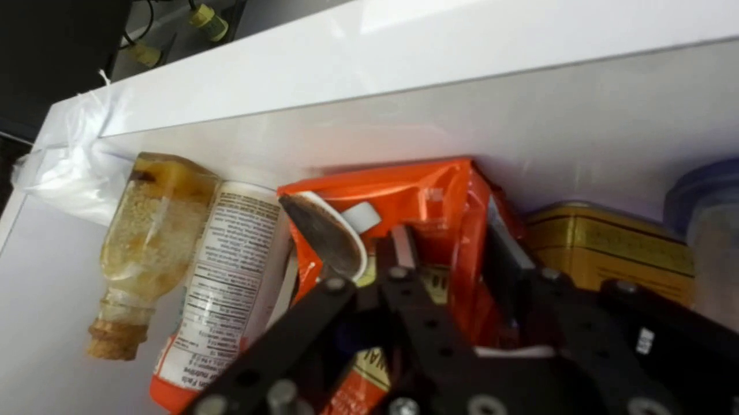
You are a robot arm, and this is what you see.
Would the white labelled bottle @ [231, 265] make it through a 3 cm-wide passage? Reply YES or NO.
NO
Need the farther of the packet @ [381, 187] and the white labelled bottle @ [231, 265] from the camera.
the white labelled bottle
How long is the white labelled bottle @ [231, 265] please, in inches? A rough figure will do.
roughly 5 in
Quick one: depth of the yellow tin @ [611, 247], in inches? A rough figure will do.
roughly 7 in
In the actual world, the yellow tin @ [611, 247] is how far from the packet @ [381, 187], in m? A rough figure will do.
roughly 0.09 m
